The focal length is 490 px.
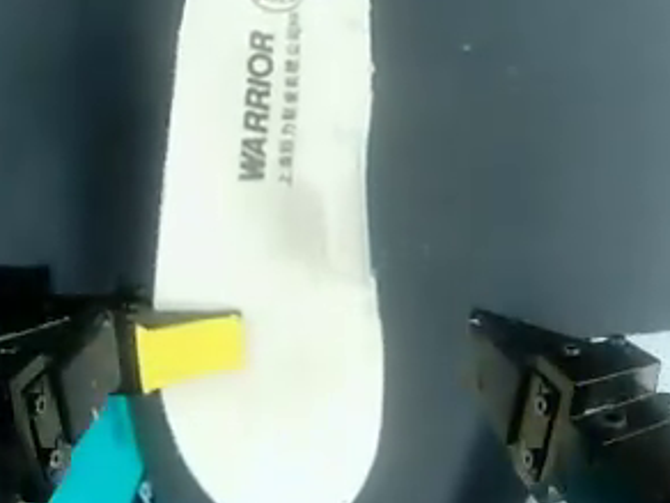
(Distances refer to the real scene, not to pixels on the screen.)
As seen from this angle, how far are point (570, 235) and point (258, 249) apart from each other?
0.892 ft

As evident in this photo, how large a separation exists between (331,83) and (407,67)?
16.5 cm

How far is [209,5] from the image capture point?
0.143 meters

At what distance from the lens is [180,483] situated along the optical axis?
0.414 meters

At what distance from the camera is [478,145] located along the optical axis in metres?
0.317

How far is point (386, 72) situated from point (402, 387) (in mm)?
239

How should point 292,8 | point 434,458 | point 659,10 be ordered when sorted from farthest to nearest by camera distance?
point 434,458 > point 659,10 > point 292,8

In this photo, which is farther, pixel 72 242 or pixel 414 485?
pixel 414 485

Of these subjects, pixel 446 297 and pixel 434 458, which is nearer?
pixel 446 297

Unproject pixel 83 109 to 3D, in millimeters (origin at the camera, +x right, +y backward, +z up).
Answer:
(-179, -301, 96)

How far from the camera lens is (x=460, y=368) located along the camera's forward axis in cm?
37.4

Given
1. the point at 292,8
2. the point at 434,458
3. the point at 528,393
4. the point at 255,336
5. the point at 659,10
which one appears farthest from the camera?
the point at 434,458

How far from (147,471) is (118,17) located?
398mm

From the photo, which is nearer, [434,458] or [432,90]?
[432,90]

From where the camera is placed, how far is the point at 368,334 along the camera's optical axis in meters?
0.175

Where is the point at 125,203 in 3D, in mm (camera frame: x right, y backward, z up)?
(-150, -324, 31)

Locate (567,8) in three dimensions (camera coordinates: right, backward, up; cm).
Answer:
(17.2, -28.7, 16.3)

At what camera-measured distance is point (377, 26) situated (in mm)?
290

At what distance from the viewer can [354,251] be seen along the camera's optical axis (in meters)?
0.166

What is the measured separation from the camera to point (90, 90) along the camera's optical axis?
0.297m

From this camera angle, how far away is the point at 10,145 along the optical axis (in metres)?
0.308

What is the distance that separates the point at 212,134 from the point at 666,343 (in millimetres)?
421

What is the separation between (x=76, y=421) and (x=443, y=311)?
302 millimetres
